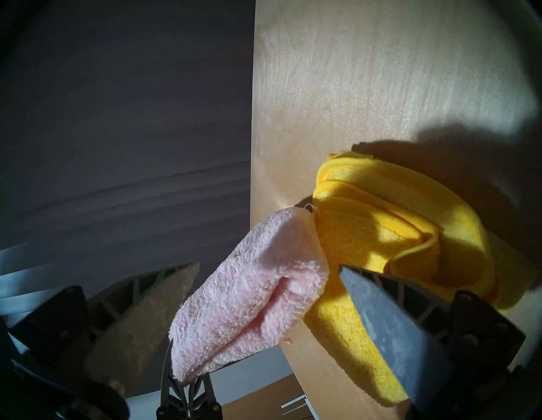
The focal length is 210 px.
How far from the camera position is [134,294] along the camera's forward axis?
69mm

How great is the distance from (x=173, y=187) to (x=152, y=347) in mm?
967

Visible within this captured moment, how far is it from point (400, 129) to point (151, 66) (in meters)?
0.801

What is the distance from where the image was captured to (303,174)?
0.239 metres

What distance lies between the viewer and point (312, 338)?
1.102 ft

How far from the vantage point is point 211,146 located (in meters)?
0.894

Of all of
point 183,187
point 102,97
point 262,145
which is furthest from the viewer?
point 183,187

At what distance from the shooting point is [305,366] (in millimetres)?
401

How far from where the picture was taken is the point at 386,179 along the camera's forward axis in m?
0.116

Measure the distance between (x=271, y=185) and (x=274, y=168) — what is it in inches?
1.33

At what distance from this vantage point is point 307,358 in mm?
380

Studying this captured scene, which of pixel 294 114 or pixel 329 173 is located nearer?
pixel 329 173

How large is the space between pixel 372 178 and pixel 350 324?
10.8 cm

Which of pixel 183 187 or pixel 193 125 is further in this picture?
pixel 183 187

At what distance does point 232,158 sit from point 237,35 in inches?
19.67

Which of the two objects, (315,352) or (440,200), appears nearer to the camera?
(440,200)

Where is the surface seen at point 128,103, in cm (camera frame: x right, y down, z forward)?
(-49.1, -37.1, 64.8)

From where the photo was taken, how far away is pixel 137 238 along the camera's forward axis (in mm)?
1031

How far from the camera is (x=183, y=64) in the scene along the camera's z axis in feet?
2.125

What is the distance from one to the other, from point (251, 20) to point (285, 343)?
102.4 centimetres

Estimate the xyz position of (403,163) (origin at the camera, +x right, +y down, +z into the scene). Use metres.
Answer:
(0.089, -0.029, 0.127)

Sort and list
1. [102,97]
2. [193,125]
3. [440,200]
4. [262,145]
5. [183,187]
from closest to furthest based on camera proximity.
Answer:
[440,200] < [262,145] < [102,97] < [193,125] < [183,187]

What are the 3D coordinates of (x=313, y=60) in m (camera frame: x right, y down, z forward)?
(0.041, -0.133, 0.170)
